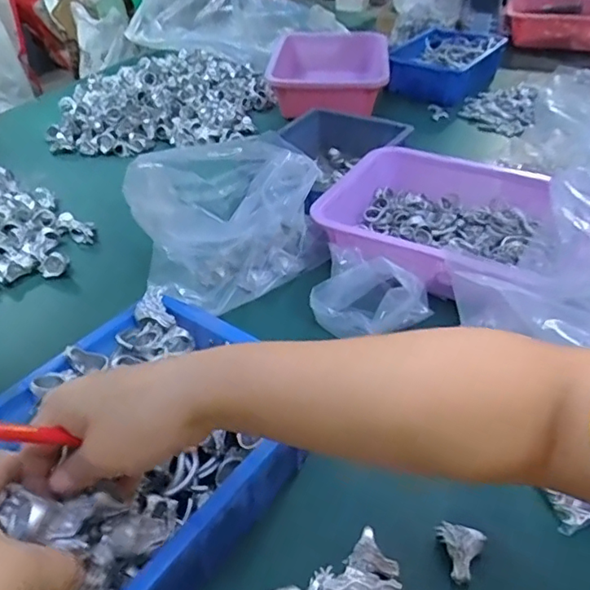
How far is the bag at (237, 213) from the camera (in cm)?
65.6
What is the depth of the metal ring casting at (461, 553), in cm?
40.2
